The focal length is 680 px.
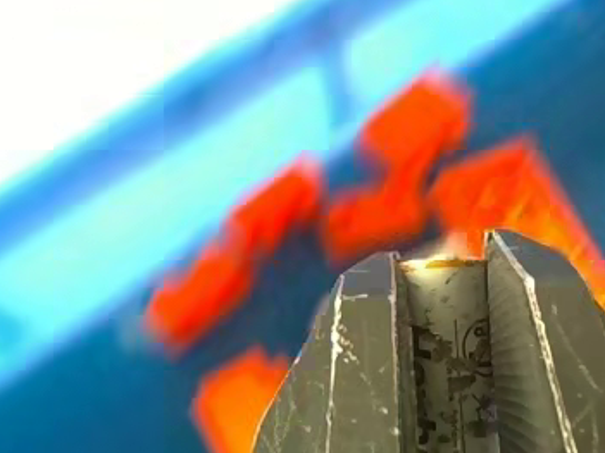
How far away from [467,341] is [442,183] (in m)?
0.122

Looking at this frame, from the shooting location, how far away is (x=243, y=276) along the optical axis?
0.664ft

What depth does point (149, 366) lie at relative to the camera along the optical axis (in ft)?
0.645

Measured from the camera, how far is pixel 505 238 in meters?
0.090

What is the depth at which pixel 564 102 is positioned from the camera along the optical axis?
21.6cm

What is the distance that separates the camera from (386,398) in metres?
0.063

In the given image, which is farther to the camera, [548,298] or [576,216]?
[576,216]

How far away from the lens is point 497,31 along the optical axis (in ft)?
0.718

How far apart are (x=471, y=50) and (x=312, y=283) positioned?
92mm

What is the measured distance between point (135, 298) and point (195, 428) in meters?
0.043

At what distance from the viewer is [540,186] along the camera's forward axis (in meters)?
0.199

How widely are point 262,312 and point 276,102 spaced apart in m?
0.060

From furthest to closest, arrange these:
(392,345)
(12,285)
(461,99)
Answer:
(461,99) → (12,285) → (392,345)

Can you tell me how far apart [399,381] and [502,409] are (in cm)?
2.3

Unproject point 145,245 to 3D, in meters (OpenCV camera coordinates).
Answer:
(-0.043, 0.005, 0.195)

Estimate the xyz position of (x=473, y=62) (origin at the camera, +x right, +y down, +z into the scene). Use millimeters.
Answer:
(57, -55, 223)

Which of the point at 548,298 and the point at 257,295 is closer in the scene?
the point at 548,298

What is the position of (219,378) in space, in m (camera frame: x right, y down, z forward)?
(-0.022, 0.042, 0.191)

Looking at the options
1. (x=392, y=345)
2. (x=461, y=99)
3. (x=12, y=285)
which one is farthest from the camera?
(x=461, y=99)

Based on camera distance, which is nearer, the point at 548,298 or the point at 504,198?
the point at 548,298

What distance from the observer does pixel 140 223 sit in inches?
7.41

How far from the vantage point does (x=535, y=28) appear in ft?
0.747

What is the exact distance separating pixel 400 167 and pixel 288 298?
5.3 cm
